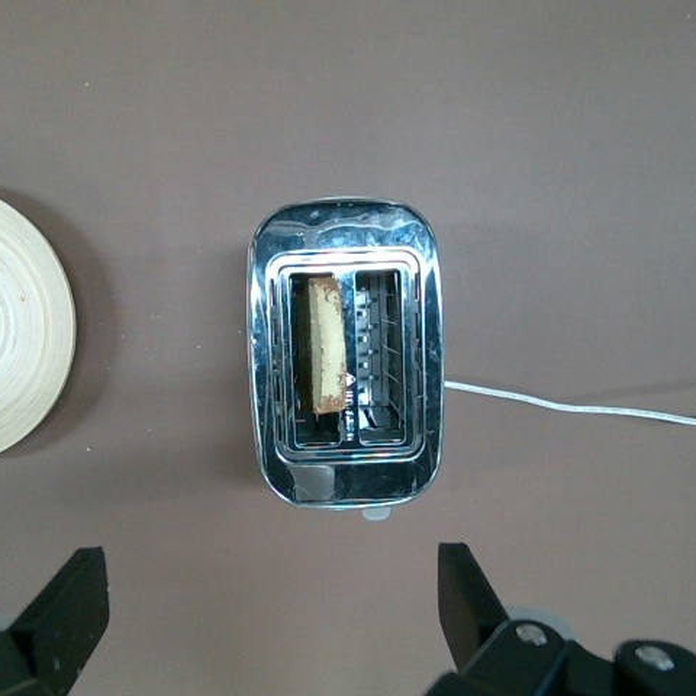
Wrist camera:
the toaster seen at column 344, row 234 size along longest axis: 25 centimeters
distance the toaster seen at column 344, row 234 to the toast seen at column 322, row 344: 9 centimeters
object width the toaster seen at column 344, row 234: 16 centimeters
